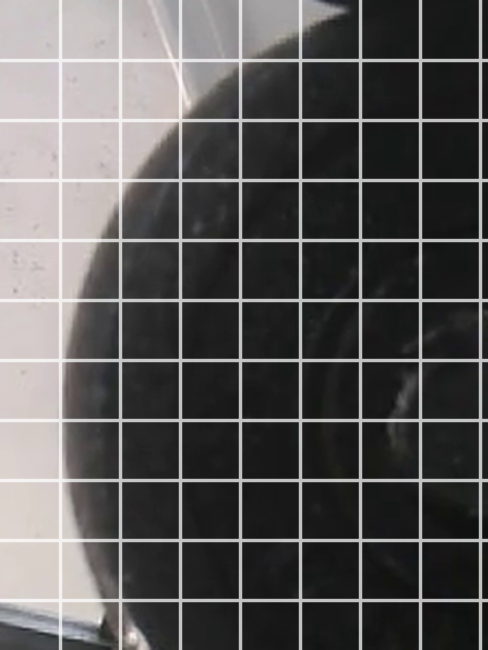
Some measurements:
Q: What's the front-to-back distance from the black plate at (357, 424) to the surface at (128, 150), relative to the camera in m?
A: Roughly 0.274 m.
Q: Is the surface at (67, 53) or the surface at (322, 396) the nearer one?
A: The surface at (322, 396).
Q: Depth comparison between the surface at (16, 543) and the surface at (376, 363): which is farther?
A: The surface at (16, 543).
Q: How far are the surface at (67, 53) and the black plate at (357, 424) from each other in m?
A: Roughly 0.286 m.
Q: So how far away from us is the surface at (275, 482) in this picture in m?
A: Roughly 0.101 m.
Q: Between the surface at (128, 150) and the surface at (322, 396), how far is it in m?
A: Roughly 0.286 m.
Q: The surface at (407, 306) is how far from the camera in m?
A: Roughly 0.105 m.
